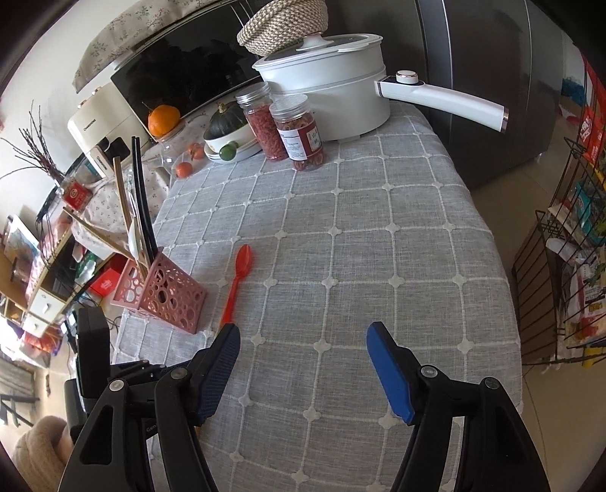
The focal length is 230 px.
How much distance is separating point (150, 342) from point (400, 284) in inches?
14.20

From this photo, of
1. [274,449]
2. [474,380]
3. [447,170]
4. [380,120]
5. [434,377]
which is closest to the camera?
[434,377]

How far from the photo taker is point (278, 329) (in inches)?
9.77

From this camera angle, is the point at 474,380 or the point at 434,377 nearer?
the point at 434,377

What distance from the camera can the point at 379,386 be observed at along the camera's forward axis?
18.7 cm

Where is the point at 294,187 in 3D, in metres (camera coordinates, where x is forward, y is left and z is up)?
(0.352, 0.016, 0.124)

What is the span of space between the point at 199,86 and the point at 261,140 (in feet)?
0.967

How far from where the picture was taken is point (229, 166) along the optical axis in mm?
446

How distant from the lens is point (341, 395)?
0.194 meters

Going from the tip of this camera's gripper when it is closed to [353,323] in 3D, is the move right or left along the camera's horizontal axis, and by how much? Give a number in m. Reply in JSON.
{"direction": "right", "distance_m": 0.048}

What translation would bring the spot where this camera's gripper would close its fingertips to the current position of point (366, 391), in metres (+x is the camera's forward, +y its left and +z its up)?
(0.059, -0.056, -0.079)

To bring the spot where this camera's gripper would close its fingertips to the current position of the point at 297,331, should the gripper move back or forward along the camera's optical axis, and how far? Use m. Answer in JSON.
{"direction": "forward", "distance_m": 0.111}

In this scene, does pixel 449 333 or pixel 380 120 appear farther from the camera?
pixel 380 120

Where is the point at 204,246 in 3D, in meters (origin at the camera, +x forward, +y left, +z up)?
(0.349, 0.161, 0.031)

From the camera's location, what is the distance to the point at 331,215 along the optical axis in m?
0.303

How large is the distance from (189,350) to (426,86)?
50.2cm

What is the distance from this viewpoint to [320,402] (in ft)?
0.639

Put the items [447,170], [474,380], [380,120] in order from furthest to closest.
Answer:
1. [380,120]
2. [447,170]
3. [474,380]

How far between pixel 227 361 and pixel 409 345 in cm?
17.1

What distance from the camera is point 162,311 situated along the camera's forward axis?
0.745ft

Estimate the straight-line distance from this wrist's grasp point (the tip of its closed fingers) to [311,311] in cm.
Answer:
11.8

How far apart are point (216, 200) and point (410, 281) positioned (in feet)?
1.160

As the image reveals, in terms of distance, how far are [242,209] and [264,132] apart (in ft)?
0.460

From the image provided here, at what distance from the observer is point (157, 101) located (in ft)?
1.264

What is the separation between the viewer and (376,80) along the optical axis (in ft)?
0.888

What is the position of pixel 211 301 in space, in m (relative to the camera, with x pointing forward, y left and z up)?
(0.294, 0.125, -0.048)

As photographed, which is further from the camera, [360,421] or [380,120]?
[380,120]
